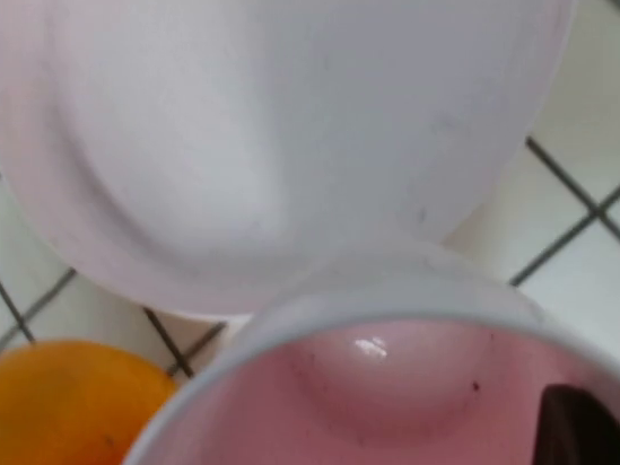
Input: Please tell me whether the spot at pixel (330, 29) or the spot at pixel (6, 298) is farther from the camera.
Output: spot at pixel (6, 298)
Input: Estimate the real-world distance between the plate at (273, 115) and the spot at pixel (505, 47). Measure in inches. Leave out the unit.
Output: 3.1
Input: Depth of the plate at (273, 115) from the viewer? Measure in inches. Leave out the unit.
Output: 9.3
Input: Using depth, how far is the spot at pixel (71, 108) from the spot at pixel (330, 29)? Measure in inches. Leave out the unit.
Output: 4.0
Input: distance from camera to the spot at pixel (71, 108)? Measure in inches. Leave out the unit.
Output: 10.2
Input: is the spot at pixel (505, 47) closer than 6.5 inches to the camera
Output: No
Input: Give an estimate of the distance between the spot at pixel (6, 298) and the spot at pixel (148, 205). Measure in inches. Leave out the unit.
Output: 3.0
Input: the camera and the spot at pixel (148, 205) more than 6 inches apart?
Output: Yes
